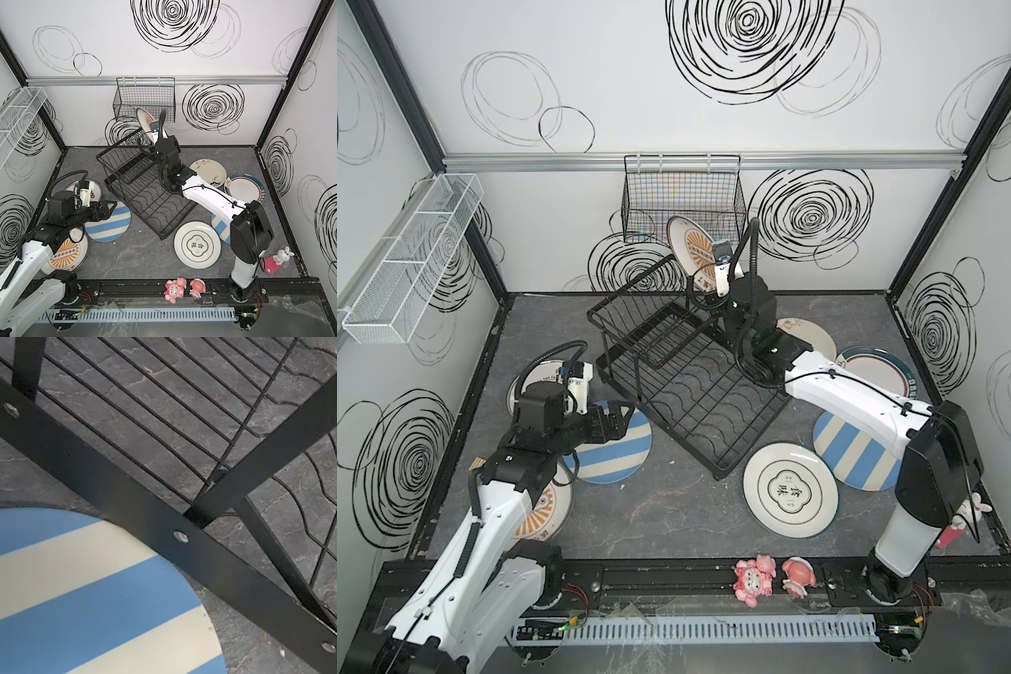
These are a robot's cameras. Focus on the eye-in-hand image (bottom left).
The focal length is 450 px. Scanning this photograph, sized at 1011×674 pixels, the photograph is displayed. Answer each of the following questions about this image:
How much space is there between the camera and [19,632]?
0.819ft

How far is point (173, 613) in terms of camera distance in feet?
0.880

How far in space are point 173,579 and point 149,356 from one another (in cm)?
14.9

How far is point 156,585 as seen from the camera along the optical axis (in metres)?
0.272

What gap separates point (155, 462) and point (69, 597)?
0.301ft

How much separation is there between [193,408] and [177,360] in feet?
0.125

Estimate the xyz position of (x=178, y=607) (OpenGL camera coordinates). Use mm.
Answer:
(8, -55, -270)

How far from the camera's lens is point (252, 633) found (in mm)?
283

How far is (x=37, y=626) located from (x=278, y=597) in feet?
0.405

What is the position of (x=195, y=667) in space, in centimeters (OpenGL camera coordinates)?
(1.8, -8.5, -26.1)

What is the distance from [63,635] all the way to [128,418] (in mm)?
126

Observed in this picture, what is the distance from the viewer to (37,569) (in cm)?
26.2

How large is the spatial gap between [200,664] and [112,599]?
6.1 cm

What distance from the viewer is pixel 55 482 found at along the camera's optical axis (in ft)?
0.922

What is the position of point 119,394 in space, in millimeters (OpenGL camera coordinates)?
(-30, 69, -308)

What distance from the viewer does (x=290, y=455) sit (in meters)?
0.150

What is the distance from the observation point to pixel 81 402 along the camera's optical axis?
30.0 centimetres

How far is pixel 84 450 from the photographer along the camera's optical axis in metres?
0.219
